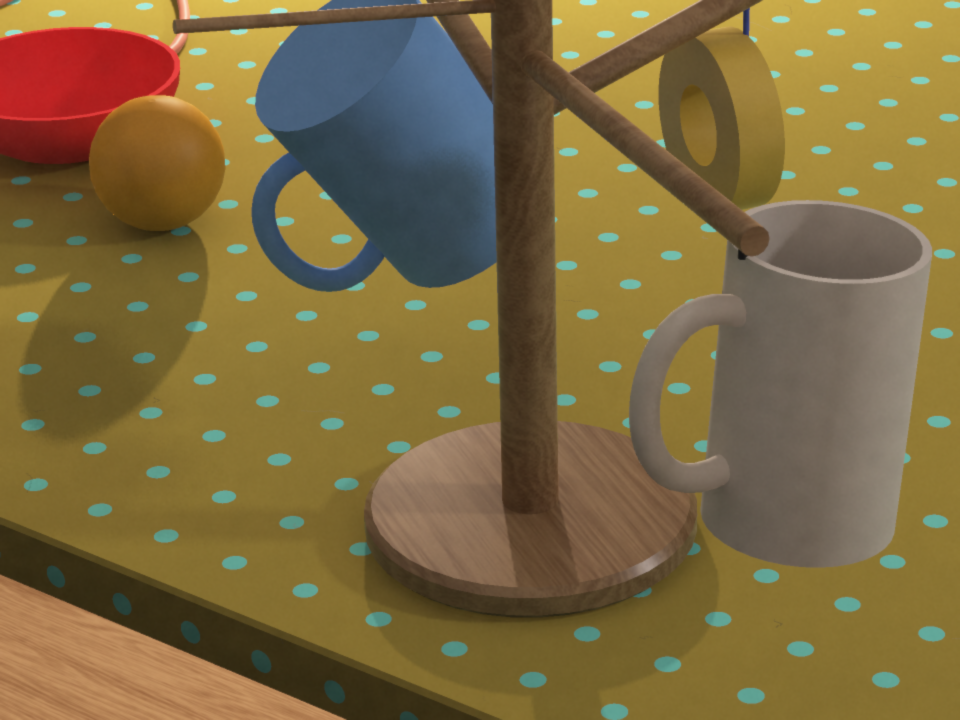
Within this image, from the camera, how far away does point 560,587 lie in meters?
1.077

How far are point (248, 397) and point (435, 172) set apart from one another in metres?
0.161

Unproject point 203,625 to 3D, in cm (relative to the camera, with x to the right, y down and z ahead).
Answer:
(-10.9, 10.4, 110.4)

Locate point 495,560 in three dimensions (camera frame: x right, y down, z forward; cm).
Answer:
(0.6, 7.8, 109.4)

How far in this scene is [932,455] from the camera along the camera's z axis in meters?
1.183

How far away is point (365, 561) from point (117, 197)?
31.4cm

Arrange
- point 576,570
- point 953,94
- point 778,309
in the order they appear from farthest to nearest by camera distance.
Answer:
point 953,94 > point 576,570 > point 778,309

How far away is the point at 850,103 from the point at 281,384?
41.3cm

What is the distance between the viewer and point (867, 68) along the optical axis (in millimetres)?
1549

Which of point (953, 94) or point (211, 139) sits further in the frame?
point (953, 94)

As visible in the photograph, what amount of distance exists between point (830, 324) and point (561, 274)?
46.1 cm

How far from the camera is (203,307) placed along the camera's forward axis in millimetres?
1317

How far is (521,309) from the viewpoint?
42.46 inches

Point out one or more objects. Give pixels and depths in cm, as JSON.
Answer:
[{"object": "mug", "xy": [800, 385], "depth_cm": 89.5}]

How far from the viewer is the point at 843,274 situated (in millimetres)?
944

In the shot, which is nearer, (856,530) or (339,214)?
(856,530)

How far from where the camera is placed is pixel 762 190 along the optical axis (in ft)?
3.519

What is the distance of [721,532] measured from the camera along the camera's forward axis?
0.935 metres
